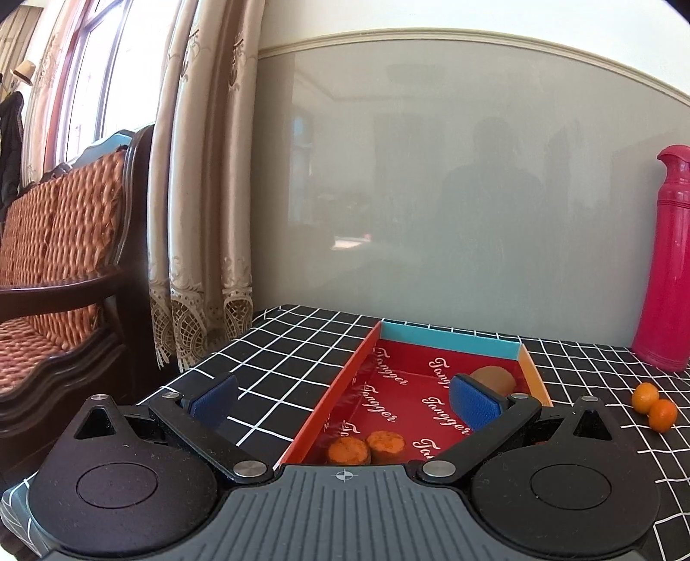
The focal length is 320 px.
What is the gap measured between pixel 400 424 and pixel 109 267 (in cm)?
61.8

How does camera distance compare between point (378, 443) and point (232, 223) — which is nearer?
point (378, 443)

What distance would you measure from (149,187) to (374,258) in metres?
0.436

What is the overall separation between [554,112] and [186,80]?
25.42 inches

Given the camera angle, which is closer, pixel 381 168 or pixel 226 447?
pixel 226 447

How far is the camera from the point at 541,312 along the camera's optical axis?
489 mm

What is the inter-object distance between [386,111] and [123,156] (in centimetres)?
57.7

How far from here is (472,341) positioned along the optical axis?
0.324 meters

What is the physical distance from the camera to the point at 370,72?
48.4cm

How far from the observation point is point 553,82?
382mm

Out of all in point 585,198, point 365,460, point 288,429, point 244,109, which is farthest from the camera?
point 244,109

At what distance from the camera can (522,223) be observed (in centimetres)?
47.0

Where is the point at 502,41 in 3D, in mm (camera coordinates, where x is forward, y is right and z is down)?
(389, 284, -463)

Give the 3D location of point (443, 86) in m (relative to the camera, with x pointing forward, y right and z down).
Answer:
(0.454, 0.171, -0.367)

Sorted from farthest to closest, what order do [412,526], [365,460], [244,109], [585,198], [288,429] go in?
[244,109]
[585,198]
[288,429]
[365,460]
[412,526]

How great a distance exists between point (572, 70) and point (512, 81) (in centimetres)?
13.6

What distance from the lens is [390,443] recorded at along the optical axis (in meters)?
0.209

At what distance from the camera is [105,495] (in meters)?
0.040

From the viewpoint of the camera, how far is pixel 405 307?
56.7cm

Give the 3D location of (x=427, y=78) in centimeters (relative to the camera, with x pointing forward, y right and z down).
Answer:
(45.8, 14.5, -38.5)

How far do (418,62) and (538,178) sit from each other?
294mm

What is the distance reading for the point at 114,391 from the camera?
527 millimetres

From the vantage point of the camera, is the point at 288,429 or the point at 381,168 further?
the point at 381,168
